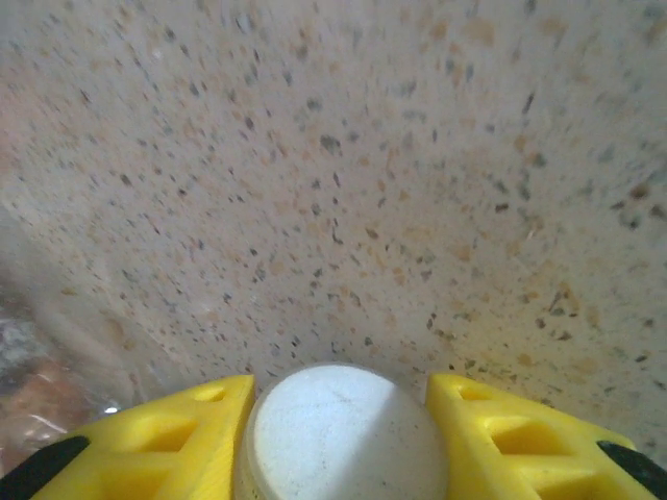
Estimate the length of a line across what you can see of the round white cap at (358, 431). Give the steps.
True size ≈ 3.7 cm
Edge pixels: (245, 431), (438, 431)
Size in the image = 438 - 245 = 193 px
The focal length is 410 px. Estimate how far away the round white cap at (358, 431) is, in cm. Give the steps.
Depth = focal length * true size / size in the image = 410 * 3.7 / 193 = 7.9 cm
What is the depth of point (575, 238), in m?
0.068
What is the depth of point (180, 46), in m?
0.090
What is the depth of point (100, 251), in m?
0.140
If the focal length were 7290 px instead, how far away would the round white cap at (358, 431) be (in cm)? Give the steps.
Depth = focal length * true size / size in the image = 7290 * 3.7 / 193 = 139.8 cm
